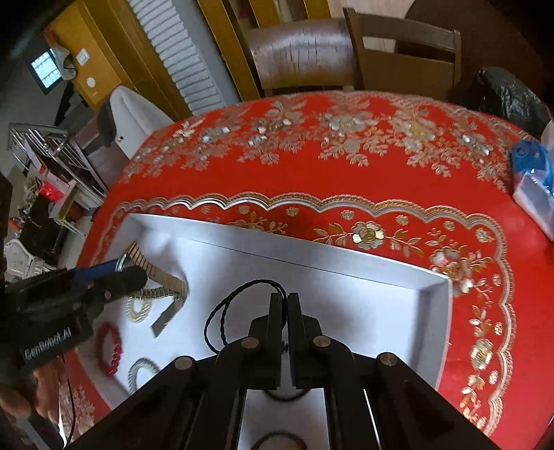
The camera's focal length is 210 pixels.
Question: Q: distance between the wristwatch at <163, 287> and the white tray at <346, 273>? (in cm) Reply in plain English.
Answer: The distance of the wristwatch at <163, 287> from the white tray at <346, 273> is about 15.1 centimetres.

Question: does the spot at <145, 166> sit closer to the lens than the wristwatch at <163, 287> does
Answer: no

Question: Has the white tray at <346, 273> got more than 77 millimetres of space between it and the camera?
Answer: yes

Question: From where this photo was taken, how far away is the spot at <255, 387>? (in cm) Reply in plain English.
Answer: The spot at <255, 387> sits 6.8 centimetres from the camera.

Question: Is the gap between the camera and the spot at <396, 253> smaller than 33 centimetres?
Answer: yes

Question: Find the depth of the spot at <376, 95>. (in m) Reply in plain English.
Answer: The z-distance from the camera to the spot at <376, 95> is 0.276 metres.

